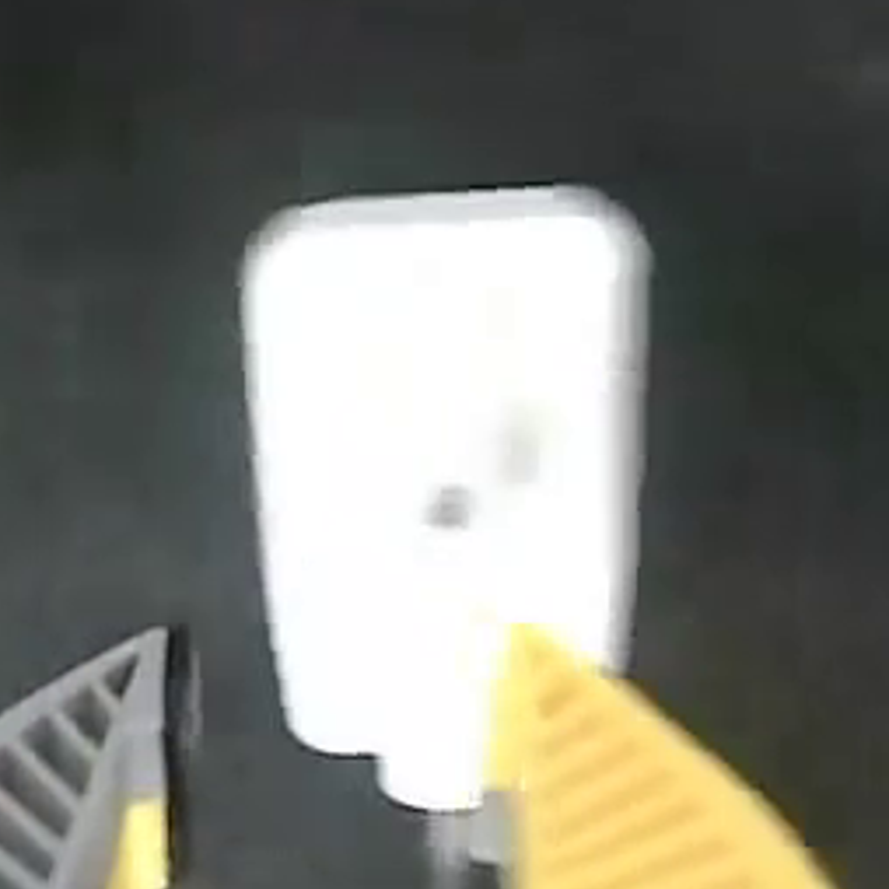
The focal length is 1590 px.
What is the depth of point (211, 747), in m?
0.171
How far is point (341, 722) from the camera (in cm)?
16.8
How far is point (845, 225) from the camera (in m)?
0.150
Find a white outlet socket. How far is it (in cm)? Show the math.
Pixel: (442, 456)
Edge pixels: (257, 500), (635, 500)
Span in the image = 635 - 257 = 378 px
Real span ≈ 3.8 cm
Distance = focal length * real span / span in the image = 1590 * 3.8 / 378 = 16.0 cm
